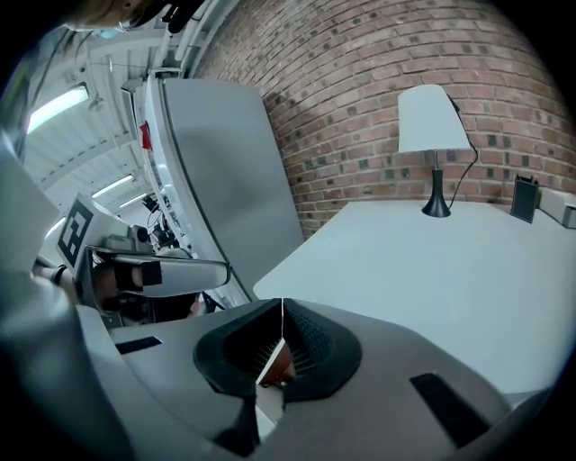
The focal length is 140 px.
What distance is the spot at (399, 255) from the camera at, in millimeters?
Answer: 240mm
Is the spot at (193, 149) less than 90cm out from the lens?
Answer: yes
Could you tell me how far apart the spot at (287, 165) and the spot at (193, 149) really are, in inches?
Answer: 20.6in
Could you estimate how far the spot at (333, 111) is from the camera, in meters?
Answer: 0.471m
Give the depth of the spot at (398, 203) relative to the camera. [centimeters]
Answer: 45.5cm
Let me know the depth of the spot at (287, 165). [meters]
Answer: 0.772m
